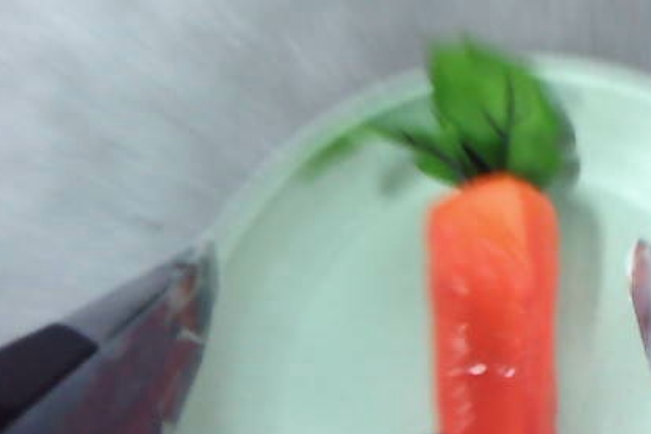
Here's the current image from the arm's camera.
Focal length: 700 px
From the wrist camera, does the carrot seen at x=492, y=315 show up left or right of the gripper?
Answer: right
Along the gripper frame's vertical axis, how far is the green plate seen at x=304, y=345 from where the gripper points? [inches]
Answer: 3.0 inches down
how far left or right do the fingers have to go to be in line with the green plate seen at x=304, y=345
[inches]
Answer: 1.6 inches left
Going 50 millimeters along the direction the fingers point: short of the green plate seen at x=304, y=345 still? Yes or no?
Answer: yes
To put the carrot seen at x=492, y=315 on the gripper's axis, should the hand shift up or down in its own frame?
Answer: down
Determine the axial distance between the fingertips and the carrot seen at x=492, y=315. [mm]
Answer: roughly 37 millimeters
